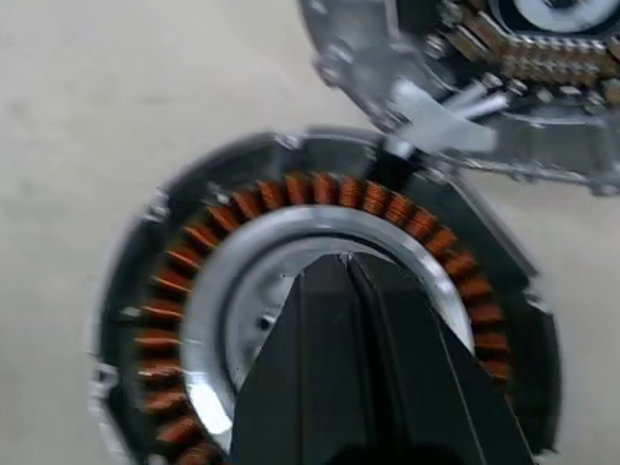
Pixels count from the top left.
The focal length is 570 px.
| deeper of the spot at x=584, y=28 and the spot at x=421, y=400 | The spot at x=584, y=28 |
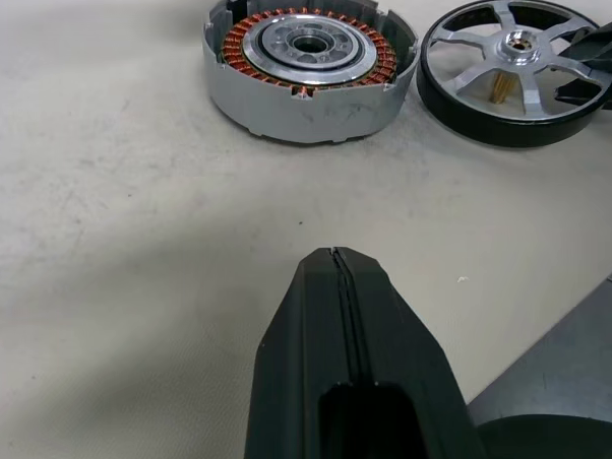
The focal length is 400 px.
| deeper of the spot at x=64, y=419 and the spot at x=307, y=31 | The spot at x=307, y=31 |
